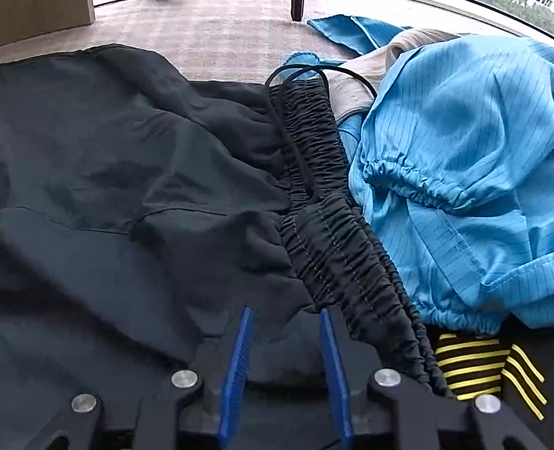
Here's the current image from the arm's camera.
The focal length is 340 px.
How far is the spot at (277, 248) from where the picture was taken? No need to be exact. Approximately 19 centimeters.
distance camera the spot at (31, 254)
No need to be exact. 19 centimeters.
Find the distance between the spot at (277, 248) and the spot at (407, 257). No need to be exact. Around 8 centimeters.
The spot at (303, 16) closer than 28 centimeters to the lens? Nope.
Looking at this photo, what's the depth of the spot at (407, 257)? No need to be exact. The depth is 18 centimeters.
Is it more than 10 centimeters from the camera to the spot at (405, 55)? Yep.
